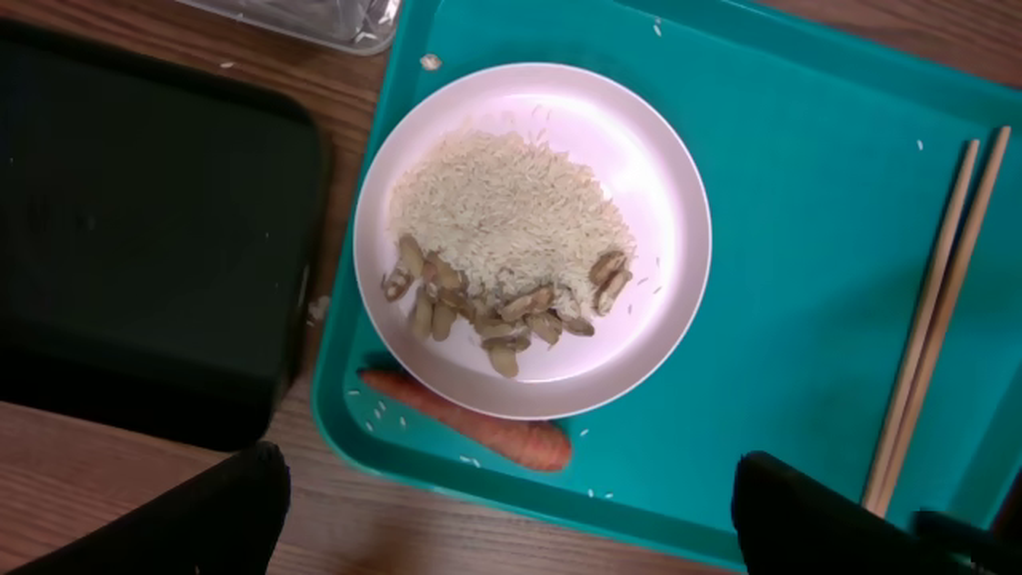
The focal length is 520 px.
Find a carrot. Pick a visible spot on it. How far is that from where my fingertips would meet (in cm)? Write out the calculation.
Where the fingertips would meet: pixel (507, 472), depth ≈ 9.5 cm
Carrot: pixel (530, 441), depth ≈ 29.2 cm
Forward = object depth - fingertip depth = 29.2 - 9.5 = 19.7 cm
Right of the fingertips ≈ 1.1 cm
Down from the fingertips ≈ 5.2 cm
Distance = √(forward² + right² + down²) = √(19.7² + 1.1² + 5.2²) = 20.4 cm
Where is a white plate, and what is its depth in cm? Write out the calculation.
Pixel: (522, 98)
Edge pixels: (355, 241), (709, 241)
Size in the image = 709 - 355 = 354 px
Physical size ≈ 18.9 cm
Depth = focal length × physical size / size in the image = 520 × 18.9 / 354 = 27.8 cm
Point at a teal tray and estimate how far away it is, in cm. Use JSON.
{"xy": [824, 122], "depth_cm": 27.8}
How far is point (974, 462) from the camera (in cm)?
31.8
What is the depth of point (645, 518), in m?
0.322
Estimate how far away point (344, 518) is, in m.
0.326
